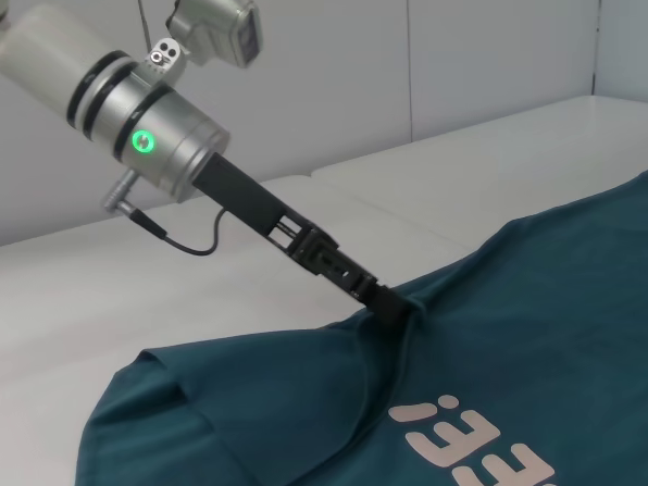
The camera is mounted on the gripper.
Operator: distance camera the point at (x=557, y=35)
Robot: 111.9cm.
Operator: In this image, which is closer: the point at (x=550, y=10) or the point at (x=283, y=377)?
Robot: The point at (x=283, y=377).
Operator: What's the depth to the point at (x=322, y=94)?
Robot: 95.7cm.
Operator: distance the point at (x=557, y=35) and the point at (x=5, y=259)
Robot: 91.4cm.
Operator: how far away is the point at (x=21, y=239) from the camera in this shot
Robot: 83.3cm.
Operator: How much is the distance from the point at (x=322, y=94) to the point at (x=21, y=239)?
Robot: 44.8cm.
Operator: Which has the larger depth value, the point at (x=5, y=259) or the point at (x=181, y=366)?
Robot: The point at (x=5, y=259).
